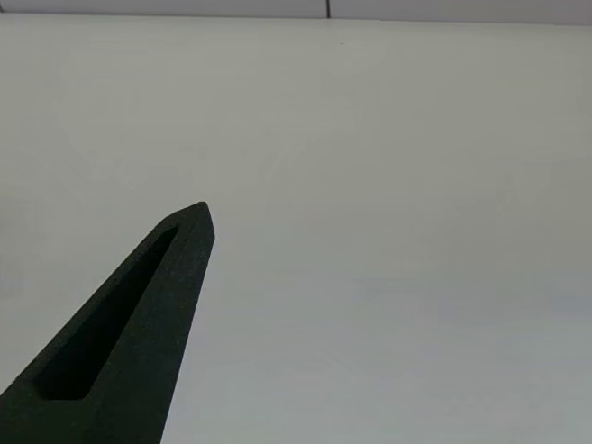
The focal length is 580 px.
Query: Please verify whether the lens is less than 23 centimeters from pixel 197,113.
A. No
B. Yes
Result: A. No
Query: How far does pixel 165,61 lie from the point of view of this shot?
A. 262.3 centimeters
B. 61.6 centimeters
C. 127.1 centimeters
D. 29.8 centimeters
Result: B. 61.6 centimeters
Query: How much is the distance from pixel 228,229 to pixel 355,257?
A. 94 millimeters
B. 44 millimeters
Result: A. 94 millimeters
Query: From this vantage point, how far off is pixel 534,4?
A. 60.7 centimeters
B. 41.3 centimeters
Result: A. 60.7 centimeters
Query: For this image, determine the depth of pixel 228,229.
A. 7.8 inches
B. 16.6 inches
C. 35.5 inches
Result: B. 16.6 inches
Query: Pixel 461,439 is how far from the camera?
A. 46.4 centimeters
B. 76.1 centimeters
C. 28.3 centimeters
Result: C. 28.3 centimeters
